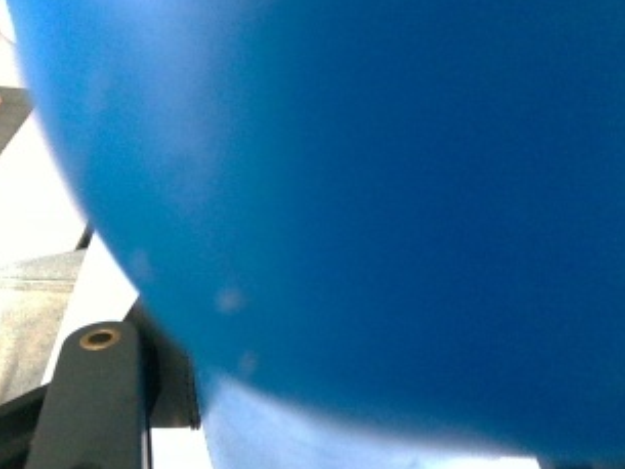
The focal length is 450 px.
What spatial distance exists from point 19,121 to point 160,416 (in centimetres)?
180.4

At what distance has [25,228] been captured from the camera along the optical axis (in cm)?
119.1

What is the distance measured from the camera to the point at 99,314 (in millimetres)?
216

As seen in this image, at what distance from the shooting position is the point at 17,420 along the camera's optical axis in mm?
68

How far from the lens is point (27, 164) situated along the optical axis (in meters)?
1.367

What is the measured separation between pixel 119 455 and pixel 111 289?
0.626ft

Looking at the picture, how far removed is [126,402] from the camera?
2.48 inches

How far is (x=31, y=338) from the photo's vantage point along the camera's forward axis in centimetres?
32.2

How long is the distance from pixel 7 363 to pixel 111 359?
0.316m

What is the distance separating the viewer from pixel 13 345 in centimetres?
31.6

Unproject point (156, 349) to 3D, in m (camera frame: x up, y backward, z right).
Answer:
(-0.022, -0.082, -0.029)

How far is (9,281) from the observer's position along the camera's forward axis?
340mm

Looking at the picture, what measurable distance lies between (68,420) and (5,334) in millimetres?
328

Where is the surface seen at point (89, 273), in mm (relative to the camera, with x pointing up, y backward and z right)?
(-21, -233, -121)

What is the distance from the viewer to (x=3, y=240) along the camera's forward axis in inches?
45.35

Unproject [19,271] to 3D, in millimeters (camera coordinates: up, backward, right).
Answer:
(-31, -353, -245)
